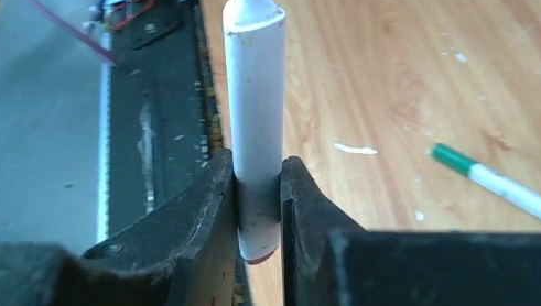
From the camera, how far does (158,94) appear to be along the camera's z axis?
1.640ft

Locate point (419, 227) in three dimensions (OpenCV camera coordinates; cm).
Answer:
(10.1, 5.0, 32.4)

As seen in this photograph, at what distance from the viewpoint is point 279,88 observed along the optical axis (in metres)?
0.104

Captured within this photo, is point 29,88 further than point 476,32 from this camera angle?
Yes

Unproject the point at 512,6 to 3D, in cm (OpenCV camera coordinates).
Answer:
(18.5, -11.2, 34.6)

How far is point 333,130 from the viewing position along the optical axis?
0.383m

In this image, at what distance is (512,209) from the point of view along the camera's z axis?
0.299 metres

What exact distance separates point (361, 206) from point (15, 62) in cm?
56.9

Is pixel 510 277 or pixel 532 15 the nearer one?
pixel 510 277

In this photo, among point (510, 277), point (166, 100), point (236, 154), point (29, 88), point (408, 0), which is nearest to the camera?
point (510, 277)

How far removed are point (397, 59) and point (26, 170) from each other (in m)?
0.438

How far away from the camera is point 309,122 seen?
1.305 ft

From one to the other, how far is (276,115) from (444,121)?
26.4 centimetres

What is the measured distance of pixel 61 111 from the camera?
572 millimetres

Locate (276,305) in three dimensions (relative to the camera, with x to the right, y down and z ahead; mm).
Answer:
(4, 109, 353)

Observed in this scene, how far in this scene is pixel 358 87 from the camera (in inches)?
15.21

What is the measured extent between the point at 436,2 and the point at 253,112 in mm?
329

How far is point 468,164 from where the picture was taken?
1.023 feet

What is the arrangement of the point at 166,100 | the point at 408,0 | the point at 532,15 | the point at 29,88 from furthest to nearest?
the point at 29,88 > the point at 166,100 > the point at 408,0 > the point at 532,15

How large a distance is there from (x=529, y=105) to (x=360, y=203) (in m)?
0.134

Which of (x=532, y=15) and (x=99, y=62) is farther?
(x=99, y=62)

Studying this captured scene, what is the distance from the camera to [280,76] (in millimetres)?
102

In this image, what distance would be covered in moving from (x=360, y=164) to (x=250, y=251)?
0.232 meters
